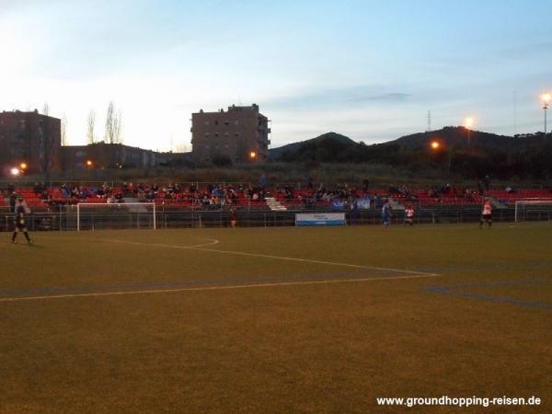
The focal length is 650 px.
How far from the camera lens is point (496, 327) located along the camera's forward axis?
857cm

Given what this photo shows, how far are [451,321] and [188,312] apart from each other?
3912 mm

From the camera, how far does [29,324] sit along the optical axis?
29.8ft

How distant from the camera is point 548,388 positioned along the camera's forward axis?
586cm

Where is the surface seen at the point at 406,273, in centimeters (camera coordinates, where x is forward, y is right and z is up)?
(1509, 303, -155)

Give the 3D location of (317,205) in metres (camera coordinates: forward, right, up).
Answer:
(49.19, 3.18, 0.10)

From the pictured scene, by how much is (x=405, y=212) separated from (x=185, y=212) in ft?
52.6

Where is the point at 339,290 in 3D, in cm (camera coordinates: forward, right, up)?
(1238, 120, -159)

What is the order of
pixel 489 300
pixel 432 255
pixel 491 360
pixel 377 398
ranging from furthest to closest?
pixel 432 255, pixel 489 300, pixel 491 360, pixel 377 398

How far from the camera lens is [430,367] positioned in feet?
21.7

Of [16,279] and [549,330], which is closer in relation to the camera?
[549,330]

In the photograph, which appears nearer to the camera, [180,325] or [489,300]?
[180,325]

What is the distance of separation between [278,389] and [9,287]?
8987 mm

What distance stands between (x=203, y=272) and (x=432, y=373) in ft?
31.7

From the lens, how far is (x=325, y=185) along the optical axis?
6206 cm

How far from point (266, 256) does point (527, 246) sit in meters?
10.2

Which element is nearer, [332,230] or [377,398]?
[377,398]

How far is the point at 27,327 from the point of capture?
8883 mm

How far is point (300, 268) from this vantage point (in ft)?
54.0

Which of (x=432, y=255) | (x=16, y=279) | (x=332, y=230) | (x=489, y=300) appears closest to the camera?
(x=489, y=300)

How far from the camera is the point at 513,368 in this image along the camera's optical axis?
654cm

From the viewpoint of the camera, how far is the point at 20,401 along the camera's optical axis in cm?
561

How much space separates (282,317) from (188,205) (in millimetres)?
36449
